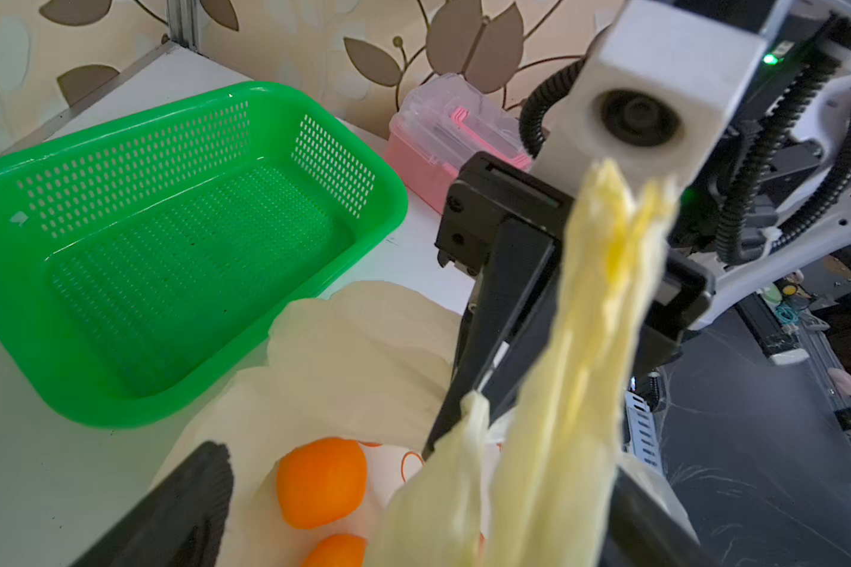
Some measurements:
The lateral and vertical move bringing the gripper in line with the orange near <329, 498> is 0.055 m left and 0.213 m down.
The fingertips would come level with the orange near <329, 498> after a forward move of 0.123 m.
